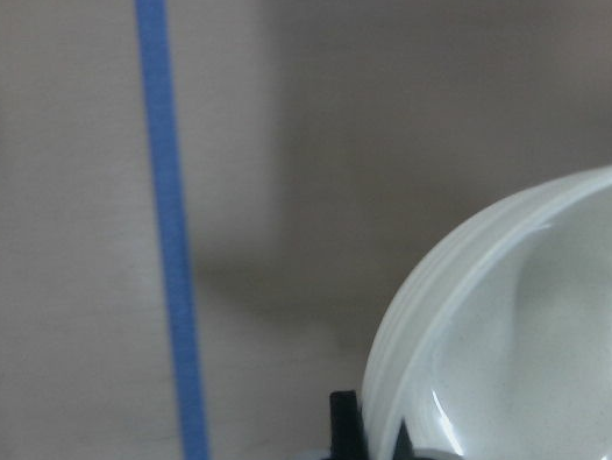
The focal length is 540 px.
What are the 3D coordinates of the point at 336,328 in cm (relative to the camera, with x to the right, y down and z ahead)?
(1.2, 3.8, 20.8)

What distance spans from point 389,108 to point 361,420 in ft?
0.369

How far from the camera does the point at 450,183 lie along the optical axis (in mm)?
206

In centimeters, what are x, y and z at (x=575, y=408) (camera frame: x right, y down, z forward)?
(10.0, 6.6, 19.6)

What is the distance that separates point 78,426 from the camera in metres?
0.202

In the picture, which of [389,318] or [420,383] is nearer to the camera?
[389,318]

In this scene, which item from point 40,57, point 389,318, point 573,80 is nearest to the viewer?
point 389,318

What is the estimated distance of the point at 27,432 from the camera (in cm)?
20.0

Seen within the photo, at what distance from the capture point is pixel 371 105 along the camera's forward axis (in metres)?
0.197

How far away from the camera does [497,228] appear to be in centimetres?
13.4

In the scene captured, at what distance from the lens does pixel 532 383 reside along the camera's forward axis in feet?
0.650

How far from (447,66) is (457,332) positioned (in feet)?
0.320

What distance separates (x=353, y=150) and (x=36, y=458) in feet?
0.536

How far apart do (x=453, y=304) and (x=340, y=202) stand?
0.087 metres

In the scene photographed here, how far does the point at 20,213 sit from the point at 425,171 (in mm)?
145

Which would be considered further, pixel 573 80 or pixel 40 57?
pixel 573 80

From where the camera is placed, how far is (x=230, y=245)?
0.198 m

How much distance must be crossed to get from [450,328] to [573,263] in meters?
0.048

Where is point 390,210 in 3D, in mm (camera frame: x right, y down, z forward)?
(32, -8, 204)

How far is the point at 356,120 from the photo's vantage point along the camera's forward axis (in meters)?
0.197

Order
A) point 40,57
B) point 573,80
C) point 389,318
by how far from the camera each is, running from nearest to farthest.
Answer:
point 389,318 < point 40,57 < point 573,80

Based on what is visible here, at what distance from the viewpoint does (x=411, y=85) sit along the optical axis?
19.8 cm

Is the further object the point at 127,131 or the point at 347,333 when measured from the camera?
the point at 347,333
